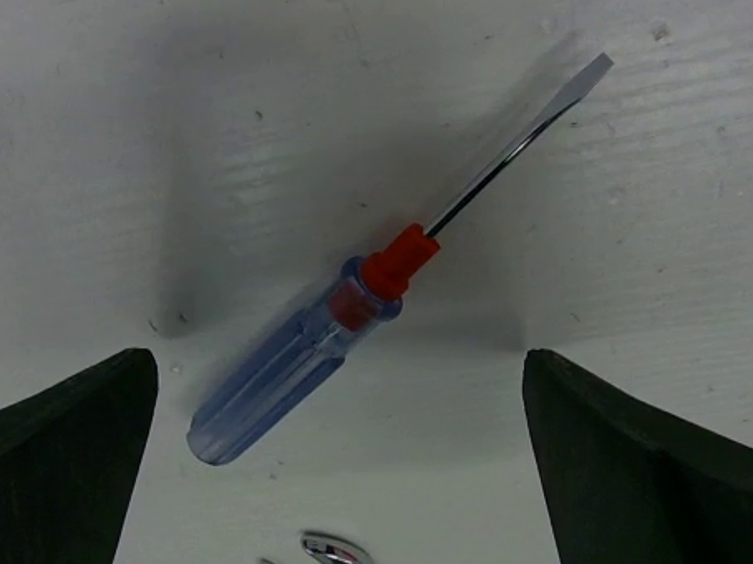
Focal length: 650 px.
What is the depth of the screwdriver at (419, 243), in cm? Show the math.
True span ≈ 12.9 cm
Edge pixels: (196, 455), (611, 61)
Apparent span = √((611 - 196)² + (455 - 61)²) = 572 px
Depth = focal length × true span / apparent span = 650 × 12.9 / 572 = 14.7 cm
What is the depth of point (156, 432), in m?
0.17
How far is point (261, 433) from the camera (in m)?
0.16
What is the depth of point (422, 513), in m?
0.19
